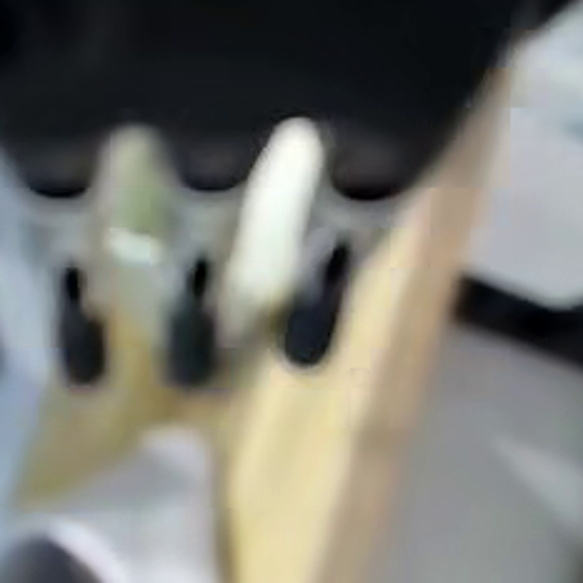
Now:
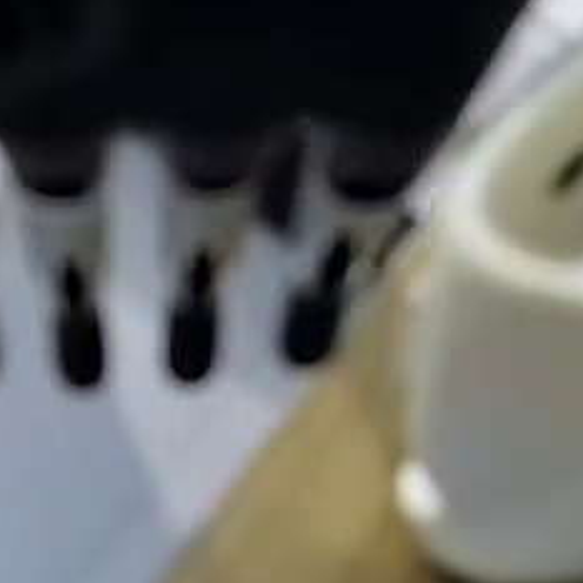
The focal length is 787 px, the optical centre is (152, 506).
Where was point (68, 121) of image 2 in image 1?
on the gripper
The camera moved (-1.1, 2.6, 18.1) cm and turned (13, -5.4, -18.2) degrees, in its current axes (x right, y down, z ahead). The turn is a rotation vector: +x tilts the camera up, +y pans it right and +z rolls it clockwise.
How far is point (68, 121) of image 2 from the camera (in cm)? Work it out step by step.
Match in image 1: it moves with the camera, so can't triangulate
Estimated depth ≈ 7.4 cm
